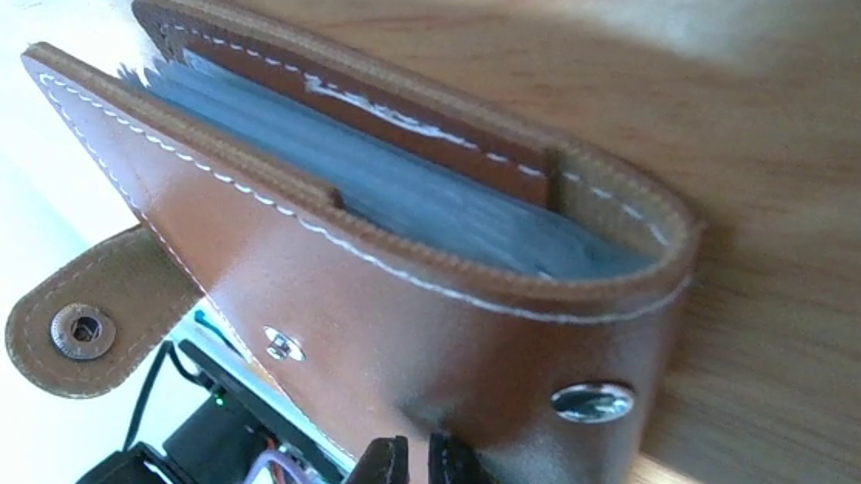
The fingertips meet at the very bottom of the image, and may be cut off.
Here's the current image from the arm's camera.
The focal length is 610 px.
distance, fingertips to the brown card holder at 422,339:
4.5cm
